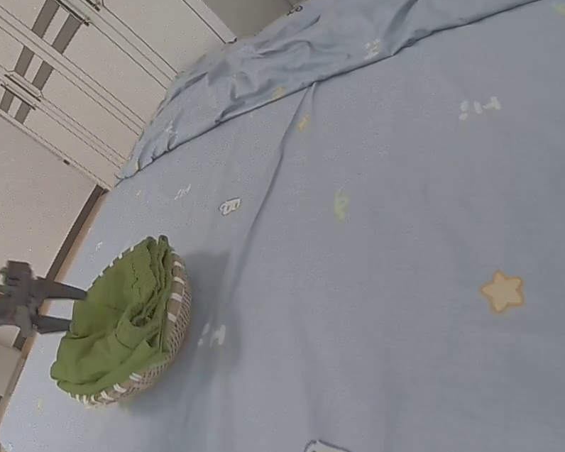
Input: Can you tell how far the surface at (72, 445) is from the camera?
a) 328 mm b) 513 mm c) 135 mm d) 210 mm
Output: b) 513 mm
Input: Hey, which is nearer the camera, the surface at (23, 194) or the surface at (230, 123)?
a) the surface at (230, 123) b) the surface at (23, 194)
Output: a) the surface at (230, 123)
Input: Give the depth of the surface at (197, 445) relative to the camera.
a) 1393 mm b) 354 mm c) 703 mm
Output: b) 354 mm
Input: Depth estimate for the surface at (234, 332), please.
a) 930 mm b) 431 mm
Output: b) 431 mm
